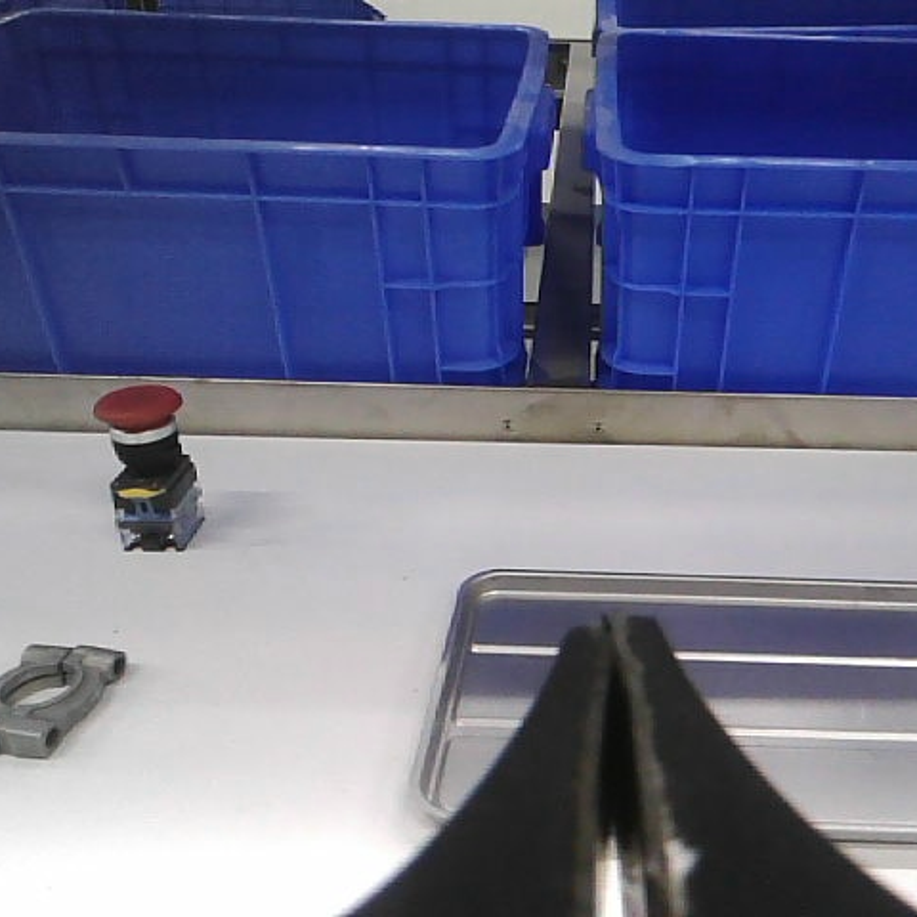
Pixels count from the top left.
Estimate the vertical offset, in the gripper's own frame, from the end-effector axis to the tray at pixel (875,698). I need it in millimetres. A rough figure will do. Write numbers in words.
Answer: Down by one hundred sixty-four millimetres
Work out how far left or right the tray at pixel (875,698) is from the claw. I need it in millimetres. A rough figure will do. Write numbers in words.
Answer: Right by one hundred nine millimetres
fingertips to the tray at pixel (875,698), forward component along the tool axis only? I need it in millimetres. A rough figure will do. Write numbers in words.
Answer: Two hundred twenty-six millimetres
